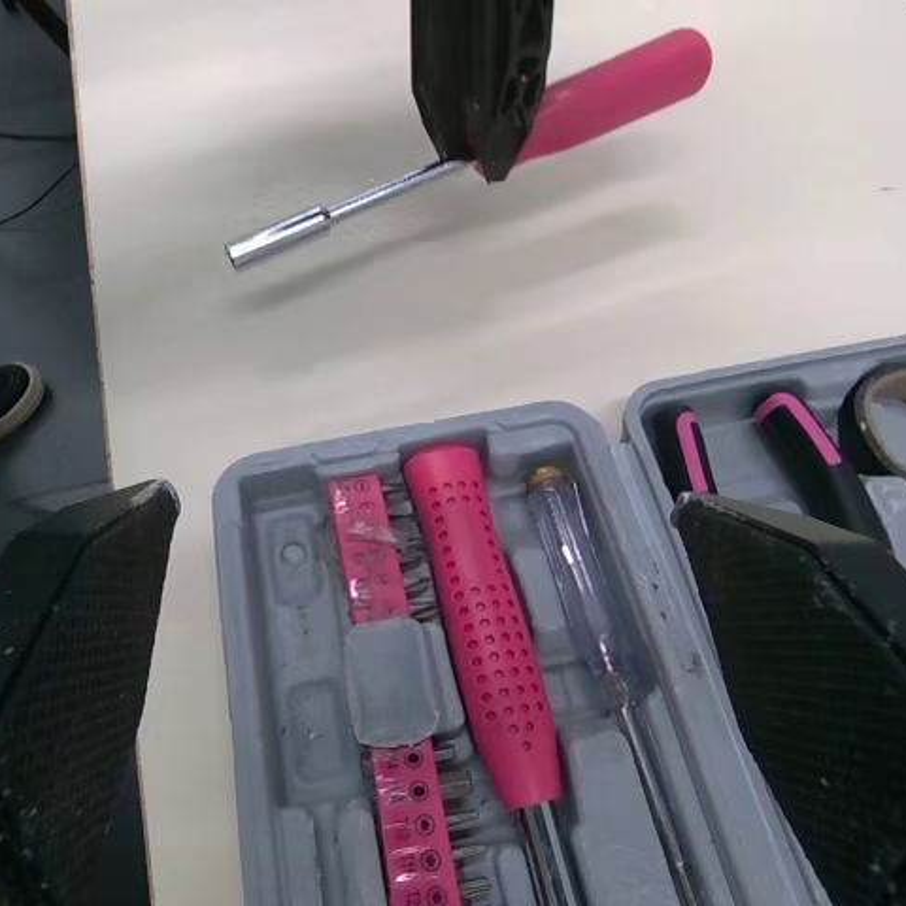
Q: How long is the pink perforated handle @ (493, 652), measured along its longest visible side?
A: 10.0 cm or so.
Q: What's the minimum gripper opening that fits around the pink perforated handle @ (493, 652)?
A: Best guess: 2.2 cm.
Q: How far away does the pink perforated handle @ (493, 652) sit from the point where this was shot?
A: Somewhere near 19.7 cm.
